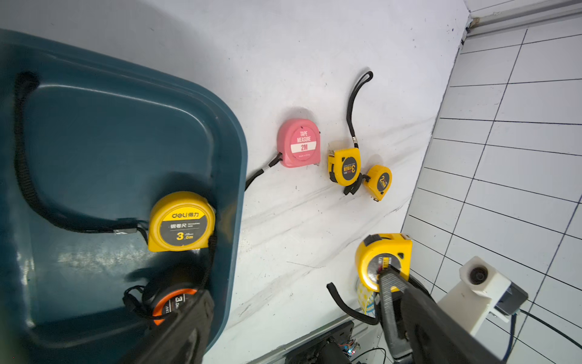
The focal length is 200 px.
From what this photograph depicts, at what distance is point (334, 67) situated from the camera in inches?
11.22

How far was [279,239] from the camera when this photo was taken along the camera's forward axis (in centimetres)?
31.3

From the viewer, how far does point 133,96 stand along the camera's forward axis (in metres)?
0.169

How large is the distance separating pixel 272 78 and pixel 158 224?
18.4cm

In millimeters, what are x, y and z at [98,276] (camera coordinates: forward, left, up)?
(188, 185, -82)

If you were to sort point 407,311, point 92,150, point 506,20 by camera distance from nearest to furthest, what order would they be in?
point 407,311, point 92,150, point 506,20

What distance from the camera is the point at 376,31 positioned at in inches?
12.34

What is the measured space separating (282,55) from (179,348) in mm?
255

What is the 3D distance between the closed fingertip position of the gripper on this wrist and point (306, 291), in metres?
0.329

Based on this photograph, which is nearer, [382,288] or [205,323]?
[205,323]

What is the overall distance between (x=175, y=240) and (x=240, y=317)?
7.24 inches

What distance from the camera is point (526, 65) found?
45.6cm

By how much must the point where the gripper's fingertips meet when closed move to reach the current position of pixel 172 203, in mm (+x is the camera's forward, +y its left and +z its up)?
(89, 113, 32)

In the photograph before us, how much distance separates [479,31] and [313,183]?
0.594 meters

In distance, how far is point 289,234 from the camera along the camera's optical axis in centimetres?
32.2

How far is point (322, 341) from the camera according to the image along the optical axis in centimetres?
45.6

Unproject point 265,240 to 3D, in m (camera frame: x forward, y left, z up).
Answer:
(0.297, 0.047, -0.080)

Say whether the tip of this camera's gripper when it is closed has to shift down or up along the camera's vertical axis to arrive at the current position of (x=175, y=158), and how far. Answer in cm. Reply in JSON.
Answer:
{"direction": "up", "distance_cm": 7.2}

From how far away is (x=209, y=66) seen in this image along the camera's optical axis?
197mm

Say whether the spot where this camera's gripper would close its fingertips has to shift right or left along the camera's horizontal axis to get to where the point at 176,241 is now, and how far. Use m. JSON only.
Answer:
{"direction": "left", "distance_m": 0.116}

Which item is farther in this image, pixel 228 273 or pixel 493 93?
pixel 493 93

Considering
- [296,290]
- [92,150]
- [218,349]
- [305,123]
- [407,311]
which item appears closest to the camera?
[407,311]

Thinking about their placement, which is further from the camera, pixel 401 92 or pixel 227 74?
pixel 401 92

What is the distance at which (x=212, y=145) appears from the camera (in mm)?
215

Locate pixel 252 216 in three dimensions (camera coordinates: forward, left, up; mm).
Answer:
(274, 60, -43)

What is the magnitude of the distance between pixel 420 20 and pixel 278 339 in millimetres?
609

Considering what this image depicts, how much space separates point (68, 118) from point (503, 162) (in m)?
0.730
